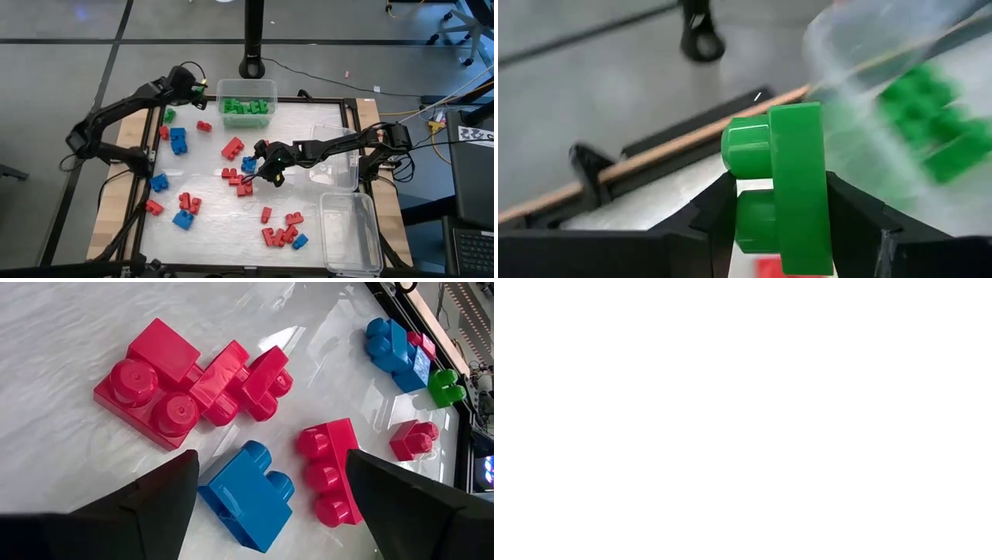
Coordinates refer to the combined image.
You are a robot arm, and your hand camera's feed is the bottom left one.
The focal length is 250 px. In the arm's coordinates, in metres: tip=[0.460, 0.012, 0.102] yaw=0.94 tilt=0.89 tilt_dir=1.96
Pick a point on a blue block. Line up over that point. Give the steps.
Blue block: at (247, 494)
Spot straight below the gripper: (206, 482)
Error right in the picture: about 0.031 m
Error up in the picture: about -0.006 m
Picture right, in the arm's axes = (cos(yaw), sin(yaw)) = (cos(0.94), sin(0.94)) = (0.590, 0.808)
Picture up, in the arm's axes = (-sin(yaw), cos(yaw)) = (-0.808, 0.590)
Move = error right * picture right + error up * picture up = 0.031 * (0.590, 0.808) + (-0.006) * (-0.808, 0.590) = (0.023, 0.022) m
New position = tip + move = (0.460, 0.012) + (0.023, 0.022) = (0.483, 0.034) m
Length of the move = sqrt(0.023^2 + 0.022^2) = 0.032 m
Already lined up (within 0.02 m)? 0.032 >= 0.02, so no
